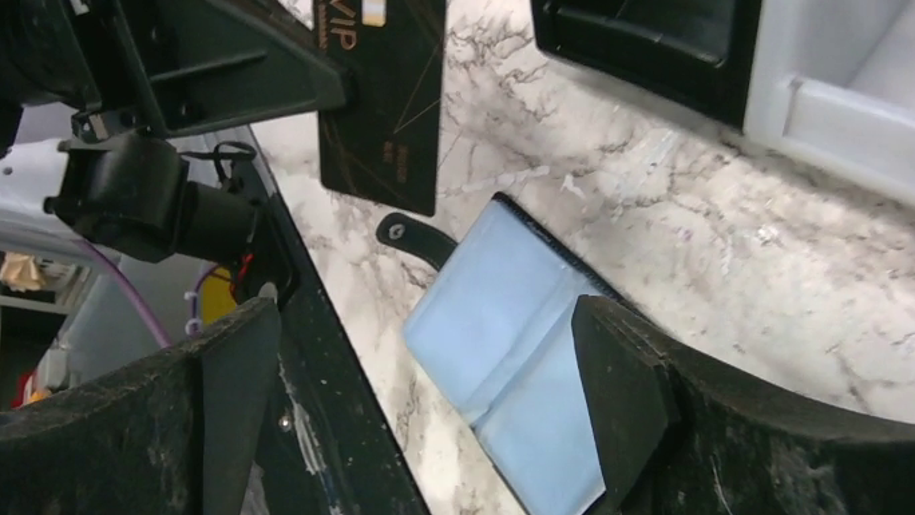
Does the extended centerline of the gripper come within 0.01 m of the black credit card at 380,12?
No

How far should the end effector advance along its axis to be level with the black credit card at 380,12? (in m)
0.102 m

